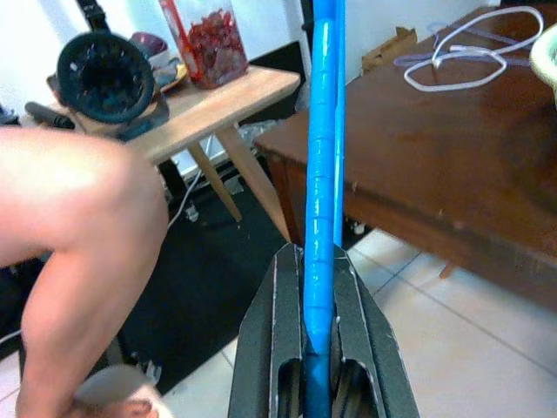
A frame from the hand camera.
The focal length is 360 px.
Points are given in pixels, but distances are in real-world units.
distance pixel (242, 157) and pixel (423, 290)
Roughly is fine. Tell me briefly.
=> Approximately 0.79 meters.
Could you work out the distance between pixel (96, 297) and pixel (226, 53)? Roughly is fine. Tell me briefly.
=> Roughly 0.63 meters.
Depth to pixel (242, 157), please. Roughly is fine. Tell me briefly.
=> The depth is 0.85 meters.
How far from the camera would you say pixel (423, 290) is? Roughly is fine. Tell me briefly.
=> Close to 1.20 meters.
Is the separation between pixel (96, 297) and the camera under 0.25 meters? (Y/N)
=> N
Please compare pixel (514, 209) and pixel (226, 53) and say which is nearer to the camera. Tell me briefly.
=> The nearer one is pixel (514, 209).
